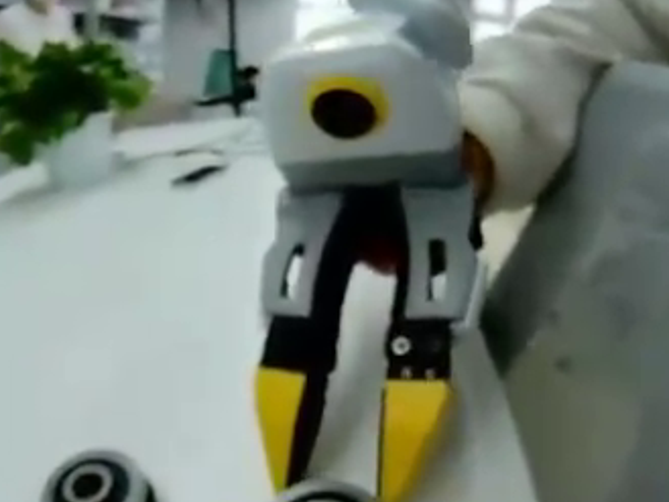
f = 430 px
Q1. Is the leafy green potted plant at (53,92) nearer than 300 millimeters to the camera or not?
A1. nope

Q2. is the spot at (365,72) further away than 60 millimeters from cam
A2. yep

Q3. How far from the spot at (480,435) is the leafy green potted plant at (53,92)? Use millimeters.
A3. Somewhere around 769 millimeters.

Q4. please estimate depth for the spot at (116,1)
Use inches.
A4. Close to 122.4 inches.

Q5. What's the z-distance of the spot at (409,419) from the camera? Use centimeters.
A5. Approximately 13.0 centimeters.

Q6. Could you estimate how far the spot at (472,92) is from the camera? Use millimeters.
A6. That's 236 millimeters.

